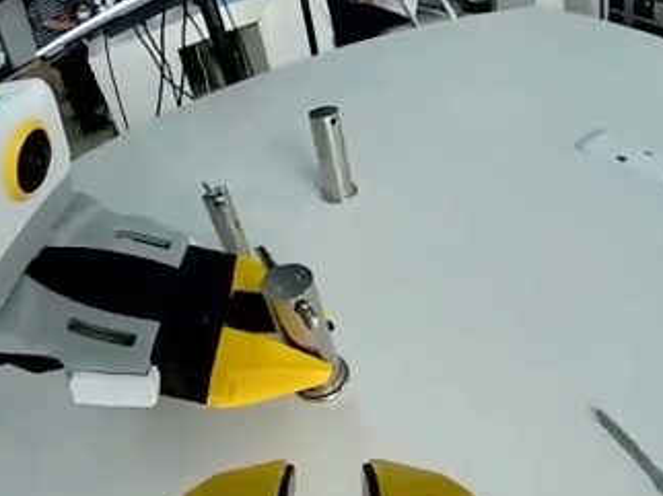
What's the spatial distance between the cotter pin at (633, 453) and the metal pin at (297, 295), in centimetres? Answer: 15.1cm
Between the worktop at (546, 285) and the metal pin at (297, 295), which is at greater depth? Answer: The worktop
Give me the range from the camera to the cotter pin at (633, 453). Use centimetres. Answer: 13.1cm
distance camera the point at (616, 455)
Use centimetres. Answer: 13.3cm
